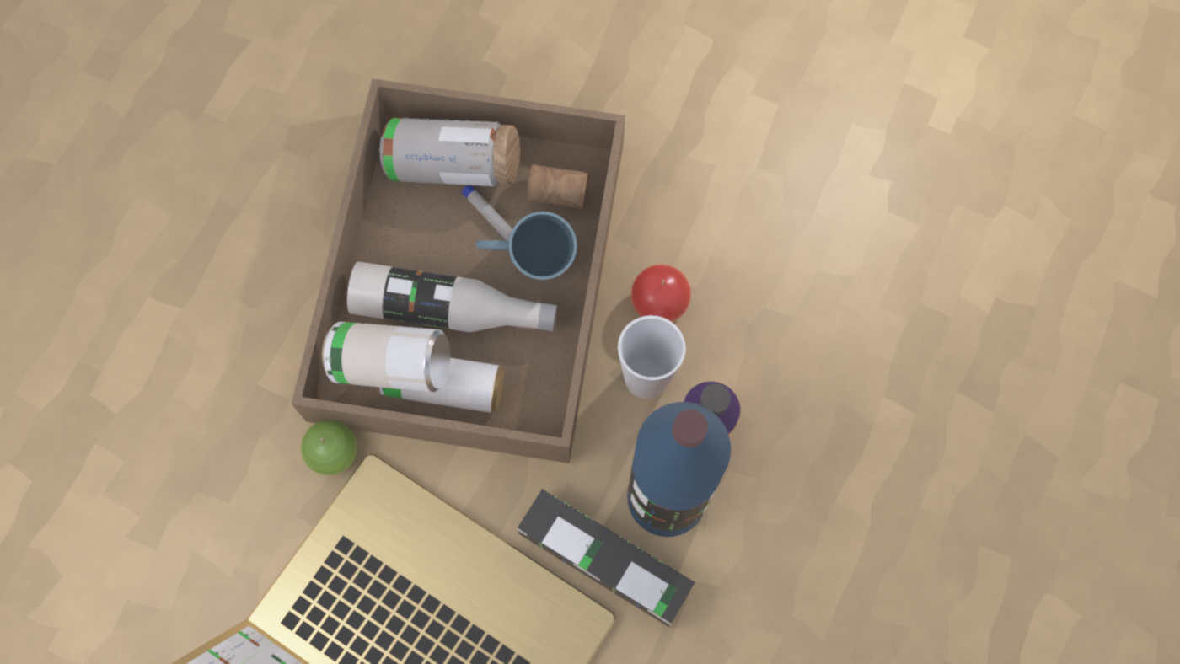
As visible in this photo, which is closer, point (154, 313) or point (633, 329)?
point (633, 329)

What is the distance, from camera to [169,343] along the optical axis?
4.626ft

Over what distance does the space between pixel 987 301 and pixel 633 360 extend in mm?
422

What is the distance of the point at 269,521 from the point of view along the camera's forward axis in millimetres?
1344

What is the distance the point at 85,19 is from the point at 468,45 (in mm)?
484

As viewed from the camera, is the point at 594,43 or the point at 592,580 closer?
the point at 592,580

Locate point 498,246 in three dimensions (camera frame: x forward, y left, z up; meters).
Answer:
(1.340, 0.100, 0.093)

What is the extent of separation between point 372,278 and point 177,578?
38.5 centimetres

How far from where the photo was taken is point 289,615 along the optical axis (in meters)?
1.299

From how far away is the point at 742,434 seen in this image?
1.380 m

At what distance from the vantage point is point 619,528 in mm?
1344

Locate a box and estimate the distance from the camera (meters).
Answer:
(605, 557), 1.294 meters

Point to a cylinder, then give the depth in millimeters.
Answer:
(557, 186), 1429 millimeters

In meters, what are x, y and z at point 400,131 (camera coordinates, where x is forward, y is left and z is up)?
(1.413, 0.218, 0.231)

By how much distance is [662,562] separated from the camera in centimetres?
129.4

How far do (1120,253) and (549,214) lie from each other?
2.246 feet

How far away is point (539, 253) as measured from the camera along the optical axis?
56.29 inches

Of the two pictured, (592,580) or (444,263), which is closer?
(592,580)

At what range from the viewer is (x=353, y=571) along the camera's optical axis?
131.4 cm
